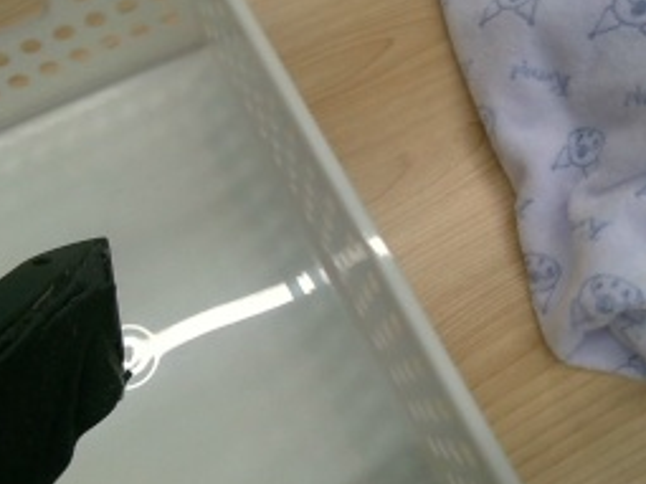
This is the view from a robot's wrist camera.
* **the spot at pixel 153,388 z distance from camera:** 23.4 cm.
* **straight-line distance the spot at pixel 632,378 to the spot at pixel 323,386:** 13.2 cm.
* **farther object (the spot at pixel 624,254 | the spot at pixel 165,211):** The spot at pixel 165,211.
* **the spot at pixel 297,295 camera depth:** 24.4 cm.
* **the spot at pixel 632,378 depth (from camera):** 23.1 cm.
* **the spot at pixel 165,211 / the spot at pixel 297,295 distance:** 7.3 cm.
